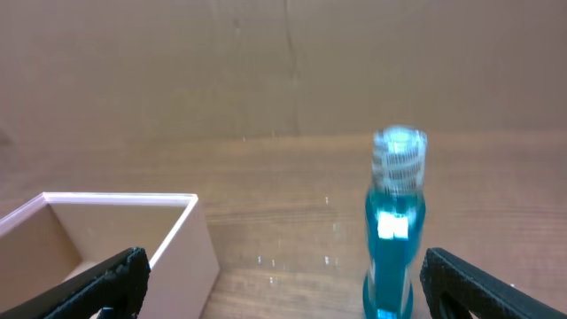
the bottle near x=394, y=198 offset from gripper (L/R) (metres; use signs: + is right): 0.070
the bottle near x=394, y=198 forward distance from tips along the tool axis (metres): 0.081
